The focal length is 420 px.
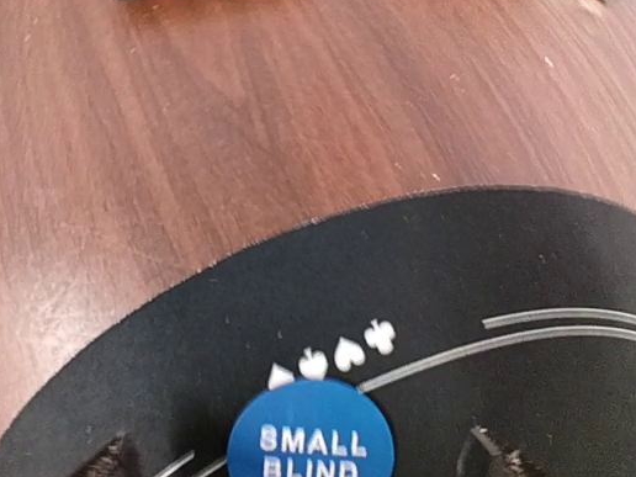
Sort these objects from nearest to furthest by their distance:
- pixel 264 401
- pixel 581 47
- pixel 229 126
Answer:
pixel 264 401
pixel 229 126
pixel 581 47

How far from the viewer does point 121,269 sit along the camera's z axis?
12.0 centimetres

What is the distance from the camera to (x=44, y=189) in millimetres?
122

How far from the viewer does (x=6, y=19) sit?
0.444ft

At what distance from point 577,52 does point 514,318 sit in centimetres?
13.8

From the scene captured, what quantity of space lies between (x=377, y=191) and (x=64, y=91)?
12.1 cm

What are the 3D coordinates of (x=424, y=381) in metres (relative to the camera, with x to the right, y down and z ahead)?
(0.033, 0.044, 0.121)

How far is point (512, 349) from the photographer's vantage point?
12.6cm

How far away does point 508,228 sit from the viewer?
0.445ft

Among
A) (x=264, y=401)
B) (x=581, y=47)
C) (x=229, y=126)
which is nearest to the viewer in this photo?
(x=264, y=401)

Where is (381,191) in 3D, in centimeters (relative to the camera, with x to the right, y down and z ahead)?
(2.1, -1.5, 13.5)

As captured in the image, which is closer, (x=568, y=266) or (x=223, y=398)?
(x=223, y=398)

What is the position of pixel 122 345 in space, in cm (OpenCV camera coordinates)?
(-5.8, 3.2, 11.3)

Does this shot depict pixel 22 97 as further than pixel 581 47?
No

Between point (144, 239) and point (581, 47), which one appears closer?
point (144, 239)

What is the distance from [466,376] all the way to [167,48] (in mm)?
155

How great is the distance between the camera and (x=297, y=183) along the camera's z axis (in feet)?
0.434

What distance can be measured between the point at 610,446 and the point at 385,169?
5.52 inches

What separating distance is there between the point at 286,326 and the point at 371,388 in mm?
32

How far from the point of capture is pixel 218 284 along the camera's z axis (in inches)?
4.73

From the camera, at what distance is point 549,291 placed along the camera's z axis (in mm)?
132

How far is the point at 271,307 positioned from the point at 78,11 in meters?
0.147

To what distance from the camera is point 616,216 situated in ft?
0.472
